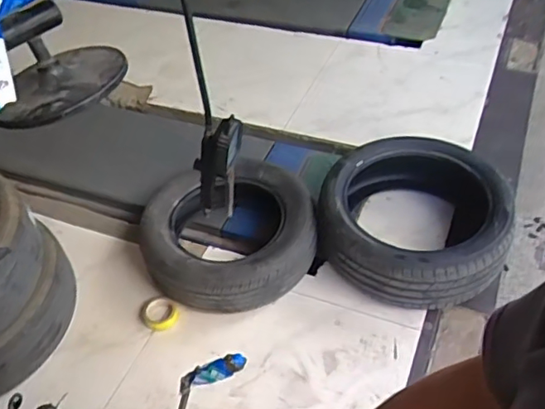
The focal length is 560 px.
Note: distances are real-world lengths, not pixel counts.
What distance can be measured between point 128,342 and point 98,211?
587mm

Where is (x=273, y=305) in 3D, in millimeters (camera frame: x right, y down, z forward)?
(4, 318, 1759)

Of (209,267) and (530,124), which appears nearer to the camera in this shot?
(209,267)

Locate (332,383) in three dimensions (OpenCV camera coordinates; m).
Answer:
(0.170, 0.507, 1.587)

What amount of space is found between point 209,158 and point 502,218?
1064 millimetres

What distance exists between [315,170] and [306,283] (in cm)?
66.7

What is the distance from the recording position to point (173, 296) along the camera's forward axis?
68.50 inches

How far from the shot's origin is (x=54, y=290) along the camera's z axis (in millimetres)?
1627

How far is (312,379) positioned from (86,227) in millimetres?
1016

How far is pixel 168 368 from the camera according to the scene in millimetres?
1615

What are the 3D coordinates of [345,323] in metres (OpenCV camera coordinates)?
(0.224, 0.364, 1.718)

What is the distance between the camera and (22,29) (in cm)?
84.1

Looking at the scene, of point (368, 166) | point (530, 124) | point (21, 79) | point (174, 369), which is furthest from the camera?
point (530, 124)

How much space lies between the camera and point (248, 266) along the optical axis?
1684 mm

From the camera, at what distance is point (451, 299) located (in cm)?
169.0

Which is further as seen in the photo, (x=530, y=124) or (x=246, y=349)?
(x=530, y=124)

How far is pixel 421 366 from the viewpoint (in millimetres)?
1599

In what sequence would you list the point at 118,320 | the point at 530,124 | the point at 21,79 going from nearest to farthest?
1. the point at 21,79
2. the point at 118,320
3. the point at 530,124

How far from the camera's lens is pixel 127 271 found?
1.884m

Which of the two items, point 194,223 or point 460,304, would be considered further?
point 194,223

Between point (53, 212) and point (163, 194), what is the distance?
48.8 cm

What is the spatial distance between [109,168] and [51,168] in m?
0.241

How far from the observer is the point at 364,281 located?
5.630ft
